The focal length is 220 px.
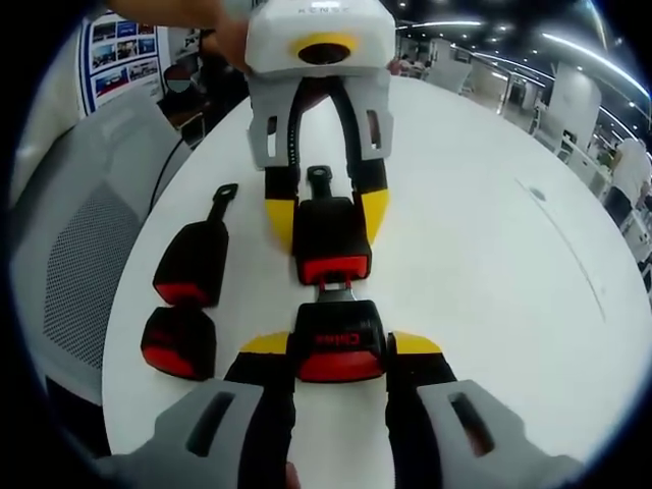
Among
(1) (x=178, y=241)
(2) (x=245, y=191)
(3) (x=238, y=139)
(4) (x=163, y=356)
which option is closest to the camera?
(4) (x=163, y=356)

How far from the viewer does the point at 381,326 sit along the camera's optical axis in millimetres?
114

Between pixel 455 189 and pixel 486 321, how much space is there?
17.0 cm

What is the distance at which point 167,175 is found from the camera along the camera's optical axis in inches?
10.60

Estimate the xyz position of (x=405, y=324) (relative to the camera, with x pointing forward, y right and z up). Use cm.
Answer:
(13.5, 5.1, -5.5)

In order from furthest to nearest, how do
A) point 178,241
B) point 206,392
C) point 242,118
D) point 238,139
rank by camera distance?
point 242,118 → point 238,139 → point 178,241 → point 206,392

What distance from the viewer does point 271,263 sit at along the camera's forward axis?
168mm

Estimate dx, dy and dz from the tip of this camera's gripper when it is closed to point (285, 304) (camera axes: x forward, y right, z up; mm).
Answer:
(21, -37, 20)

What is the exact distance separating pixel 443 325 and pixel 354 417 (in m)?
0.09

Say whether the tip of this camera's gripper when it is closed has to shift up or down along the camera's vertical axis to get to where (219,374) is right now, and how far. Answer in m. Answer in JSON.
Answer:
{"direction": "down", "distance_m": 0.023}

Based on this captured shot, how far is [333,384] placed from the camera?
110 mm

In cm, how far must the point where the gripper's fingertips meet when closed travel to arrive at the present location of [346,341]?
2.5

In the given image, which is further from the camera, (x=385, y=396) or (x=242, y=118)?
(x=242, y=118)

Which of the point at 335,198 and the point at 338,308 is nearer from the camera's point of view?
the point at 338,308

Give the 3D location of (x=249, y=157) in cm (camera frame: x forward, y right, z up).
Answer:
(28.7, -12.3, 13.0)

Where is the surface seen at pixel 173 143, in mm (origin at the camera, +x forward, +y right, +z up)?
(285, -290, 187)

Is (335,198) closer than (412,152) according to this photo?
Yes

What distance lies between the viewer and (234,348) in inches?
4.81

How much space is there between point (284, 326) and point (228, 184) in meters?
0.18

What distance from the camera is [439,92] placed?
712mm

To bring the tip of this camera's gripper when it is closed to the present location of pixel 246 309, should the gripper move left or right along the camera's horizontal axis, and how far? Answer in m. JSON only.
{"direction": "left", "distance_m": 0.066}

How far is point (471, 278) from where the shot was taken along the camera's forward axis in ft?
0.52

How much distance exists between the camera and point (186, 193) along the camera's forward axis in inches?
9.34

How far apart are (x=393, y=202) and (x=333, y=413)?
19.6cm

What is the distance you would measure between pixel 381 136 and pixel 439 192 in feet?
0.47

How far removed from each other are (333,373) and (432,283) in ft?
0.34

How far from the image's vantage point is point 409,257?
0.567 ft
